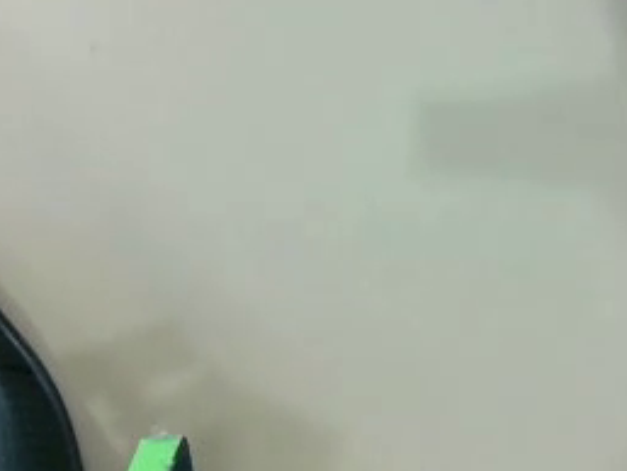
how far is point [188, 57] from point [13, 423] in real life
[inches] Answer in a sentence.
Point [13, 423] and point [188, 57] are 6.9 inches apart.
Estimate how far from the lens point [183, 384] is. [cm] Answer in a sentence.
Looking through the camera, point [183, 384] is about 38.3 centimeters away.
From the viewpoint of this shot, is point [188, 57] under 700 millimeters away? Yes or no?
yes
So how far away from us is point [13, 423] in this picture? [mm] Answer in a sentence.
Point [13, 423] sits 369 millimeters from the camera.
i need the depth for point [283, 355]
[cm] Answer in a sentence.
The camera sees point [283, 355] at a depth of 36.6 centimeters.
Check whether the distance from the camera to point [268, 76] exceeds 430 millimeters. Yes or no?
no
